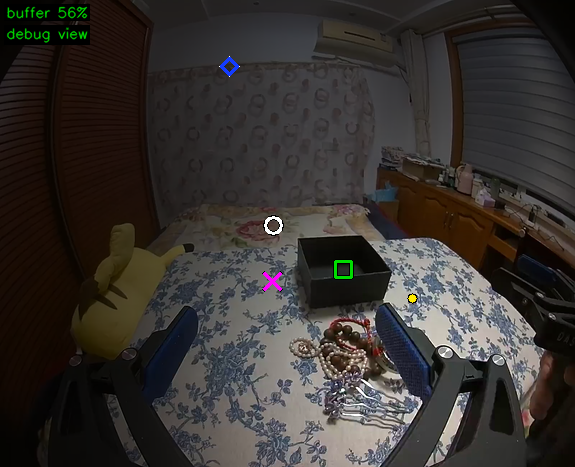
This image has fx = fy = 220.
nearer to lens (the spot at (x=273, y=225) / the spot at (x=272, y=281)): The spot at (x=272, y=281).
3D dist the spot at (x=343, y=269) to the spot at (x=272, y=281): 13.9 cm.
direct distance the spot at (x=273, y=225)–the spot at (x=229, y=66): 169.8 cm.
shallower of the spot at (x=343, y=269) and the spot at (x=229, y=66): The spot at (x=343, y=269).
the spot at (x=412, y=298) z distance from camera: 33.0 cm.
